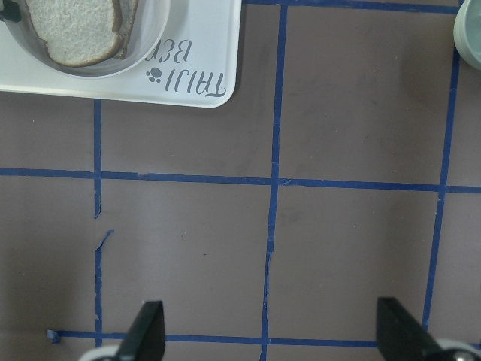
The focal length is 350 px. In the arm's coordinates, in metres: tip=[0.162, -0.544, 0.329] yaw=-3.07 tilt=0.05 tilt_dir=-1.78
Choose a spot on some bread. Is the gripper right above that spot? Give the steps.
Bread: at (79, 29)
Going straight down, the gripper lands at: (248, 205)
Offset right in the picture ~ -0.203 m
Offset up in the picture ~ 0.229 m
Picture right, in the arm's axes = (cos(yaw), sin(yaw)) = (cos(-3.07), sin(-3.07)) = (-0.997, -0.072)
Picture up, in the arm's axes = (-sin(yaw), cos(yaw)) = (0.072, -0.997)
Move = offset right * picture right + offset up * picture up = -0.203 * (-0.997, -0.072) + 0.229 * (0.072, -0.997) = (0.219, -0.214) m
Target = tip + move = (0.162, -0.544) + (0.219, -0.214) = (0.381, -0.758) m
Distance to move = sqrt(0.219**2 + (-0.214)**2) = 0.306 m
Lined up (within 0.02 m)? 0.306 >= 0.02, so no
